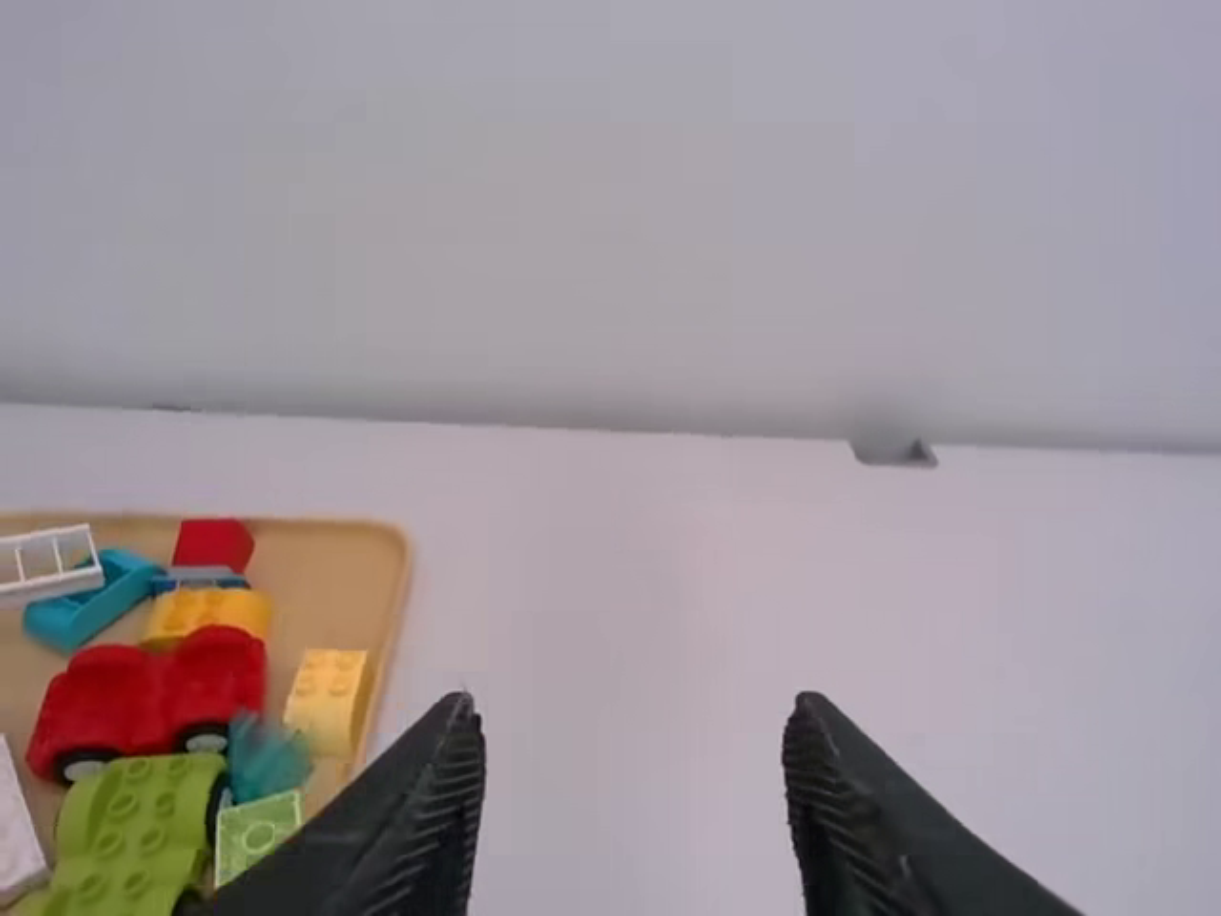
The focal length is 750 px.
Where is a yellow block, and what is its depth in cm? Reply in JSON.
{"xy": [327, 697], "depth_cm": 36.0}
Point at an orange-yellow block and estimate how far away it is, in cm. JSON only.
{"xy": [208, 611], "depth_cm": 39.1}
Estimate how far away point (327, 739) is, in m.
0.354
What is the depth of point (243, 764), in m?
0.324
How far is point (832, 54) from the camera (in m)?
0.455
